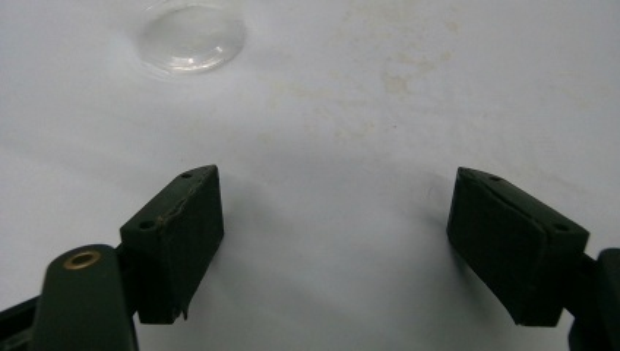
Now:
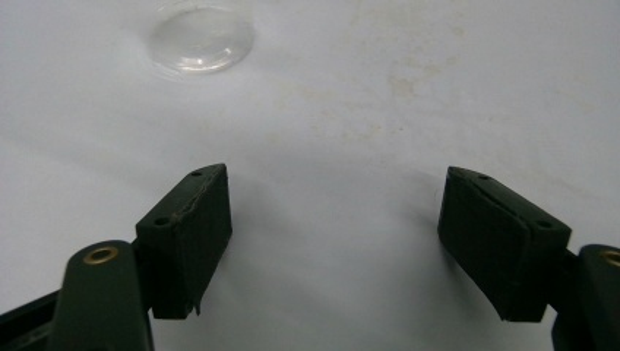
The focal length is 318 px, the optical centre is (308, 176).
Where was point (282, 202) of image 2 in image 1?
[275, 202]
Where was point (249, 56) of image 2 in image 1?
[240, 54]
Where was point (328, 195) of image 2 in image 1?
[321, 194]
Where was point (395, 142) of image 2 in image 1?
[389, 140]
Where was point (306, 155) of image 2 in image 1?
[298, 155]
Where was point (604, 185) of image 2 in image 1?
[599, 180]
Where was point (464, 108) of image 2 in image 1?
[458, 105]
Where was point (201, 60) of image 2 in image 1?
[191, 59]
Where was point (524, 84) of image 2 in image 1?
[518, 79]
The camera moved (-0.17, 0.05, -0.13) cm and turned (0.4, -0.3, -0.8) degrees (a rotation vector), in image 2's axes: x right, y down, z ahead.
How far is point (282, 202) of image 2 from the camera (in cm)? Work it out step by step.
In image 1: (275, 202)
Lens distortion: small
Corrected for the turn = (275, 202) rotated by (-0.4, 0.3, 0.8) degrees = (276, 204)
Parallax in x = 276 - 282 = -6 px, too small to triangulate
Depth by eye ~ 11.0 cm
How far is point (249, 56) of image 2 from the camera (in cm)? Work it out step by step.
In image 1: (240, 54)
Lens distortion: small
Corrected for the turn = (240, 54) rotated by (-0.4, 0.3, 0.8) degrees = (244, 56)
Parallax in x = 244 - 249 = -5 px, too small to triangulate
Depth by eye ~ 14.3 cm
